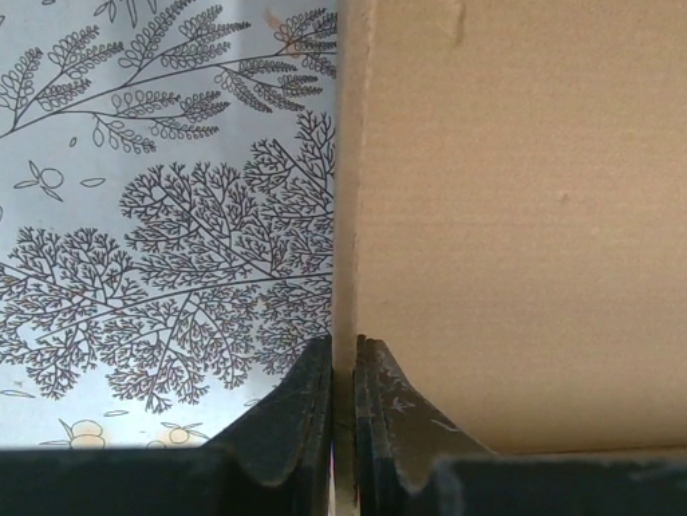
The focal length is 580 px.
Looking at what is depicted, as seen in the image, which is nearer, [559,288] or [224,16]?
[224,16]

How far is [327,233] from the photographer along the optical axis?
0.185 metres

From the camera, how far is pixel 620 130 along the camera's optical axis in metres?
0.169

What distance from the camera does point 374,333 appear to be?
18.1 cm

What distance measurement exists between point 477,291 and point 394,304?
2.7 cm

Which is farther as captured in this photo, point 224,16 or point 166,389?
point 166,389

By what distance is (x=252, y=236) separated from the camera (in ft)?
0.593

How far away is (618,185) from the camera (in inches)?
6.88

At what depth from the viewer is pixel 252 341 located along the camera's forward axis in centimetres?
19.4

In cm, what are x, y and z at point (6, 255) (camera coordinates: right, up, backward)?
(-9.8, 0.1, -16.9)

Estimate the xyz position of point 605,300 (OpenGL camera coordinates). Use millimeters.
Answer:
(87, -14, -187)

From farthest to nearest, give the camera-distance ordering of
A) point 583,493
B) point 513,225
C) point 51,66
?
point 513,225 > point 51,66 > point 583,493

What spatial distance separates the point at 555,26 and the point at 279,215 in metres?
0.096

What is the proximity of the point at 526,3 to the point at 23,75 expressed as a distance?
13.5 cm

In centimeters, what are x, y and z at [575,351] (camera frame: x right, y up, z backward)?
(7.9, -3.2, -19.2)

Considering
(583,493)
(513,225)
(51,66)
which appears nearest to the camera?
(583,493)

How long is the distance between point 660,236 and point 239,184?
0.134 metres

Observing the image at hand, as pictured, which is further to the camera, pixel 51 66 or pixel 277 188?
pixel 277 188

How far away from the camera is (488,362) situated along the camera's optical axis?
19.0 cm

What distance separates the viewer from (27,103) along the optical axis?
15.6cm

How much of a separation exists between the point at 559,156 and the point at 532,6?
4.2 cm

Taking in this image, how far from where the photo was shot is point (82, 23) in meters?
0.151

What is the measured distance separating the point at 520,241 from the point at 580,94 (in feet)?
0.150
